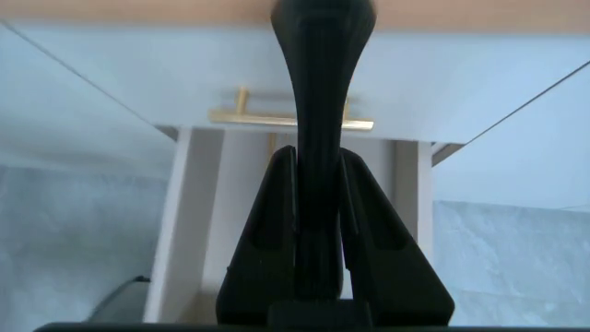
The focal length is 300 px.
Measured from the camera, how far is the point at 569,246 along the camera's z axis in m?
0.792

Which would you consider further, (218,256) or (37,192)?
(37,192)

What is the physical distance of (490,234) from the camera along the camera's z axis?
2.647 ft

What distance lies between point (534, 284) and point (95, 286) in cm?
121.3

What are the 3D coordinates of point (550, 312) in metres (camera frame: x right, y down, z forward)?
(0.666, 0.375, 0.781)

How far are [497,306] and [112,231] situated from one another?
3.576ft

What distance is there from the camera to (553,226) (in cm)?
80.2

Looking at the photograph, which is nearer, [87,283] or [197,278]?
[197,278]

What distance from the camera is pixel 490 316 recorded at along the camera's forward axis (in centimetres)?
79.4

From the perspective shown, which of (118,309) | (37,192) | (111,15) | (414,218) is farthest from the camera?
(37,192)

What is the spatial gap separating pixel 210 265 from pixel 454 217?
0.656 m

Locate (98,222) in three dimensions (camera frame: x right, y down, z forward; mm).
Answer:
(-583, 166, 900)

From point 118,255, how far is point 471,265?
984 millimetres

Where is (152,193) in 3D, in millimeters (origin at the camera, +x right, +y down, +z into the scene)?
(-418, 78, 896)

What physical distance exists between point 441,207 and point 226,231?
23.97 inches

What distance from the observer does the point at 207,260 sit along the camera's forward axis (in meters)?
0.516

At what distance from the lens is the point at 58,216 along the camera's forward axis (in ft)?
3.015

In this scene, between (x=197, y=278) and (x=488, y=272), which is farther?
(x=488, y=272)

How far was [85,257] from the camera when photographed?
0.893m

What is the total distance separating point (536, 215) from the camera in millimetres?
811

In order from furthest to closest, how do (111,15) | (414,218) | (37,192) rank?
(37,192) → (414,218) → (111,15)

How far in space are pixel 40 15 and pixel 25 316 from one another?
43.01 inches

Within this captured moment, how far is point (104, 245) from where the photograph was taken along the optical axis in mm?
889
